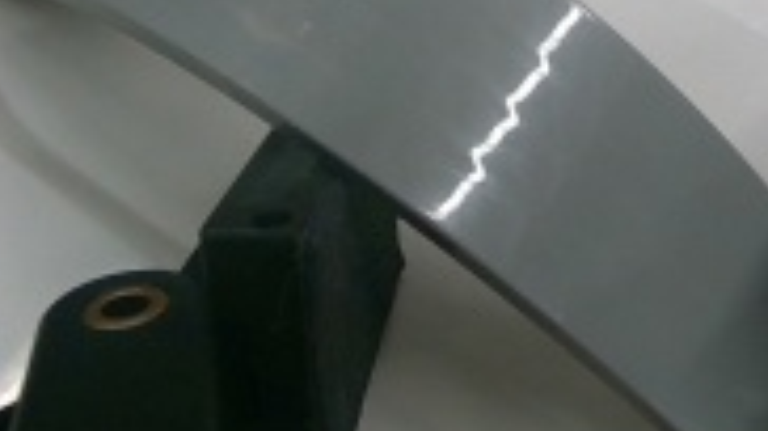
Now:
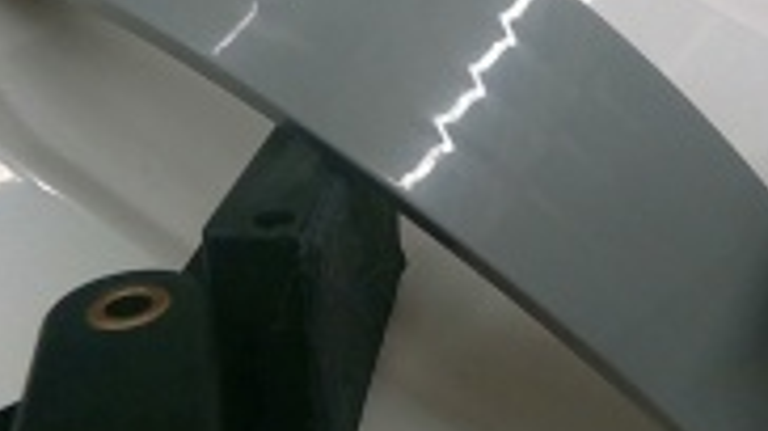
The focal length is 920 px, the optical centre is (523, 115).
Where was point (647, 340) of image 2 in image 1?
moved
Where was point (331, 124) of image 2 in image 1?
moved
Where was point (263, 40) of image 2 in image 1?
moved
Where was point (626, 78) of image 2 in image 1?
moved
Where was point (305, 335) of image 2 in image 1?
on the gripper
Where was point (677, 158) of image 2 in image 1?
moved
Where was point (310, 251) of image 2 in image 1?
on the gripper
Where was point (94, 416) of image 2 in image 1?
on the gripper
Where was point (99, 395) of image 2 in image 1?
on the gripper
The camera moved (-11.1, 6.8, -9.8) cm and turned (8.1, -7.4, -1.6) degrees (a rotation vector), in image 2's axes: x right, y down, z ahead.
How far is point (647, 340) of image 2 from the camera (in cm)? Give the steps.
Match in image 1: it moved, so can't triangulate
Depth by eye ≈ 8.9 cm
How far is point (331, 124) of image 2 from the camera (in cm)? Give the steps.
Match in image 1: it moved, so can't triangulate
Depth by eye ≈ 8.3 cm
